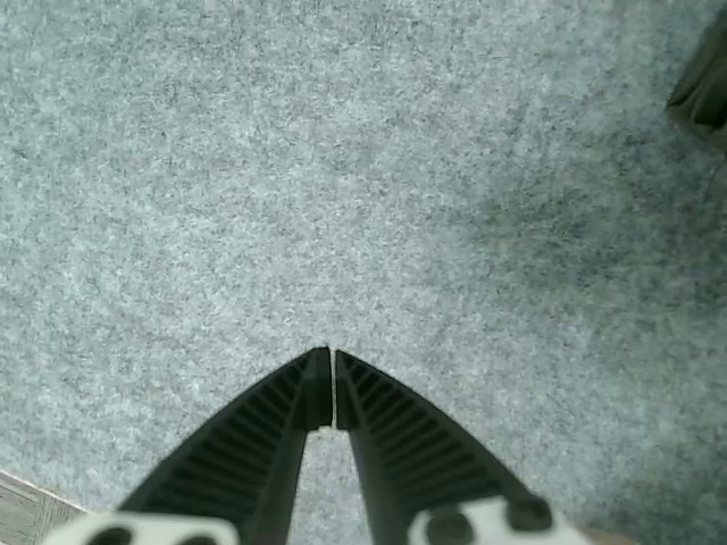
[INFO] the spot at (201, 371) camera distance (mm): 210
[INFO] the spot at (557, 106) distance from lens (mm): 169
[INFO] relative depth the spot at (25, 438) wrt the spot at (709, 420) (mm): 35
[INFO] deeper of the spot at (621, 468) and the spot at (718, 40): spot at (621, 468)
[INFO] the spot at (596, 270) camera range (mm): 181
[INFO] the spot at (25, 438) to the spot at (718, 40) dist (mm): 304
